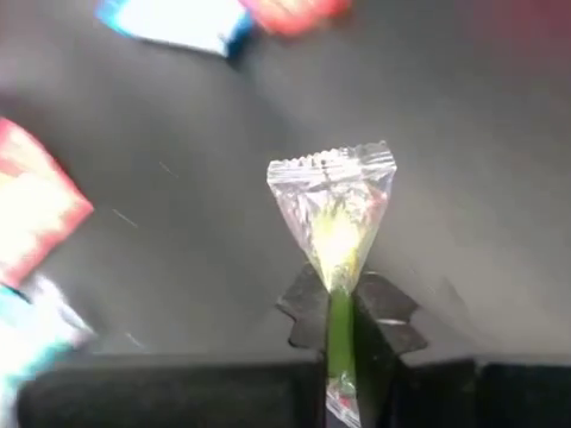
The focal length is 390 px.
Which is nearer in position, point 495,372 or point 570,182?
point 495,372

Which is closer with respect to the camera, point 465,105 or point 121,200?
point 465,105

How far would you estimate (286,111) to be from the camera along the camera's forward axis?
7.47 inches

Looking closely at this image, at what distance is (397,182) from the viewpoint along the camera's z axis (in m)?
0.16

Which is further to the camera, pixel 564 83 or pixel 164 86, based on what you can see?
pixel 164 86

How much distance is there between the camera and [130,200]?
20.2 centimetres

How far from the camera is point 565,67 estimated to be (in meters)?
0.15

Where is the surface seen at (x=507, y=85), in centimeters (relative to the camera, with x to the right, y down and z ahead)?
(9.4, -5.5, 15.9)

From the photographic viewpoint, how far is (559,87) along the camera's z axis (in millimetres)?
152

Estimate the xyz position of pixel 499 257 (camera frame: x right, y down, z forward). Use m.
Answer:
(0.079, 0.016, 0.139)

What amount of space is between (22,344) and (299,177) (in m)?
0.16

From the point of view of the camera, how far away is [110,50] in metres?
0.25

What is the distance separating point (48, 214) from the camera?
212 millimetres

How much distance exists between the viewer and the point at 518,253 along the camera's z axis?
138 millimetres

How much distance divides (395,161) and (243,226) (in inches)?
2.87

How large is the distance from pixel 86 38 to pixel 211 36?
4.10 inches

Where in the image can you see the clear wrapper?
[336, 296]

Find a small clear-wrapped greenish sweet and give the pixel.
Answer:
(331, 220)

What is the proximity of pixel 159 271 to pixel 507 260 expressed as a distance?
14.7 cm
